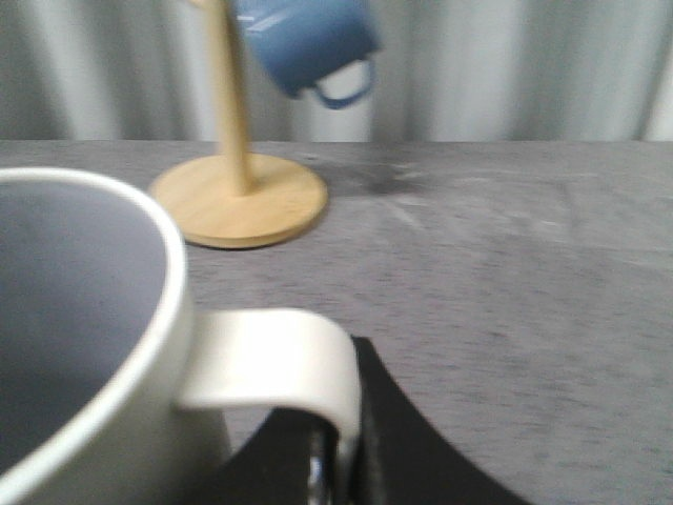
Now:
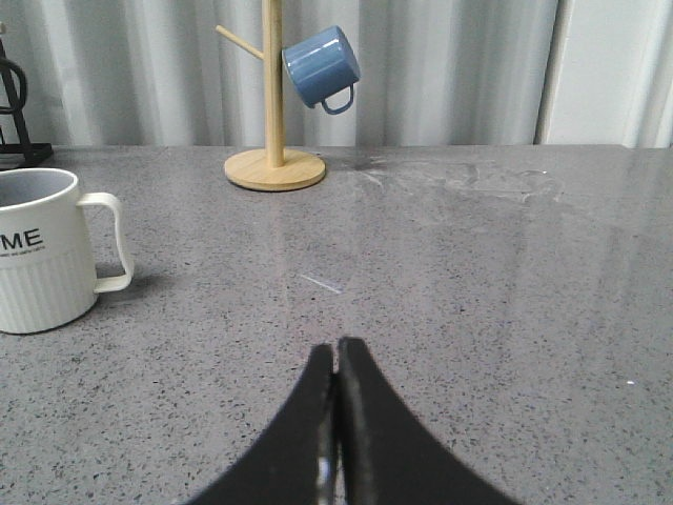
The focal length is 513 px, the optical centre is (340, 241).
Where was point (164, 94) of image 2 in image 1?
[68, 58]
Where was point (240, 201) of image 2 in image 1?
hidden
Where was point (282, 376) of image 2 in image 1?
out of view
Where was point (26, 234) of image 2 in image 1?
out of view
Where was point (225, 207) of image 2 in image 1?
hidden
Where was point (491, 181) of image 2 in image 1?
[607, 223]
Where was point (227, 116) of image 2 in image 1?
[173, 93]
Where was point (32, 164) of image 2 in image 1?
out of view
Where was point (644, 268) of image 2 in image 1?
out of view
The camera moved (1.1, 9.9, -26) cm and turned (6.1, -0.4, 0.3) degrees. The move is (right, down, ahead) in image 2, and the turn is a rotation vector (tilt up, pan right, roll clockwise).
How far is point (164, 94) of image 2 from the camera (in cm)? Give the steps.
Match in image 1: (68, 58)
Lens distortion: small
Without the rotation = (68, 58) rotated by (-6.1, 0.4, -0.3) degrees = (80, 119)
Parallax in x = 80 - 164 = -84 px
Pixels from centre = 80 - 340 = -260 px
Depth = (focal length * move right - pixels from centre * move ahead) / parallax = (513 * 1.1 - (-260) * (-26)) / (-84) = (564.3 - 6760) / (-84) = -6195.7 / (-84) = 73.8 cm
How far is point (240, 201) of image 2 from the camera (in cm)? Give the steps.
Match in image 1: hidden, so can't triangulate
Depth: about 57.2 cm
